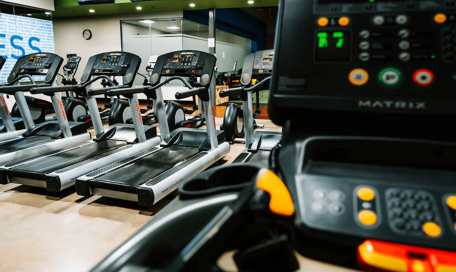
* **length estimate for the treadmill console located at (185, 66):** 2.3 feet
